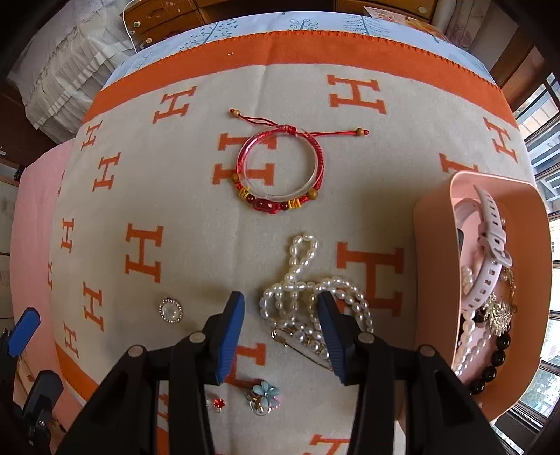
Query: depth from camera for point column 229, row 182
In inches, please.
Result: 5.6 in
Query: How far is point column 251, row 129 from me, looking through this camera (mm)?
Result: 145 mm
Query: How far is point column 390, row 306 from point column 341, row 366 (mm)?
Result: 68 mm
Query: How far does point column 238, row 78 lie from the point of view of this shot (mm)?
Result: 155 mm
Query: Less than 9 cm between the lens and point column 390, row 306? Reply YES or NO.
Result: NO
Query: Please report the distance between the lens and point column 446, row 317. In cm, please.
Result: 8.0 cm
